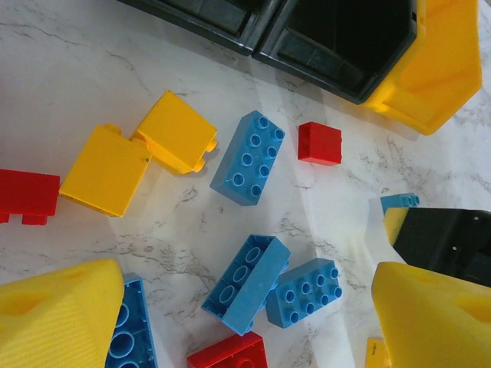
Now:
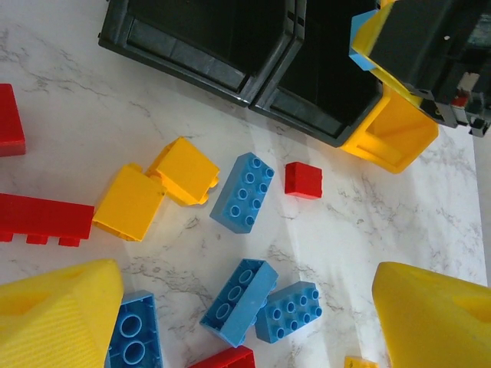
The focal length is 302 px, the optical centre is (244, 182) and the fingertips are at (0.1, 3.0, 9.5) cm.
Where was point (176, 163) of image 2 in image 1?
[162, 122]
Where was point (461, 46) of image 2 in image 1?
out of view
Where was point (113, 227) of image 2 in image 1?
[86, 201]
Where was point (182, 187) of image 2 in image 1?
[172, 151]
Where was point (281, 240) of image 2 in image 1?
[294, 212]
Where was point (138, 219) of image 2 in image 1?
[117, 191]
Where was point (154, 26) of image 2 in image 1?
out of view
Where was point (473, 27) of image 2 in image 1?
out of view
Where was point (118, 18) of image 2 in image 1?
out of view
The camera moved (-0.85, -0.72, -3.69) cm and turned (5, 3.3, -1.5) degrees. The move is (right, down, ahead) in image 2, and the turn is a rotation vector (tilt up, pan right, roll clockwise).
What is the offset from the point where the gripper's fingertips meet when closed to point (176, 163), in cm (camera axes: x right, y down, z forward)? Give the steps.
In image 1: (162, 122)
Lens distortion: small
Without the rotation = (162, 122) rotated by (-5, -3.3, 1.5) degrees = (146, 146)
Disparity in x = 146 - 176 = -30 px
Pixels from centre = 146 - 244 = -98 px
Depth = (focal length * move right - pixels from centre * move ahead) / disparity = (302 * (-0.85) - (-98) * (-3.69)) / (-30) = (-256.7 - 361.62) / (-30) = -618.32 / (-30) = 20.6 cm
Right of the camera = (x - centre x) * depth / focal length = (176 - 244) * 20.6 / 302 = -4.6 cm
Down from the camera = (y - centre y) * depth / focal length = (163 - 182) * 20.6 / 302 = -1.3 cm
From the fingertips = (right, down, depth) - fingertips = (-4.6, -1.3, 20.6) - (0.1, 3.0, 9.5) = (-4.7, -4.3, 11.1) cm
Between the fingers? no
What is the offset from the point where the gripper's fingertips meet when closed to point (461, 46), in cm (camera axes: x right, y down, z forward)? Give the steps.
In image 1: out of view, so can't triangulate
Estimated depth: about 17.1 cm
Right of the camera: about 12.5 cm
Down from the camera: about -7.8 cm
From the fingertips = (right, down, depth) - fingertips = (12.5, -7.8, 17.1) - (0.1, 3.0, 9.5) = (12.4, -10.8, 7.6) cm
Between the fingers? no
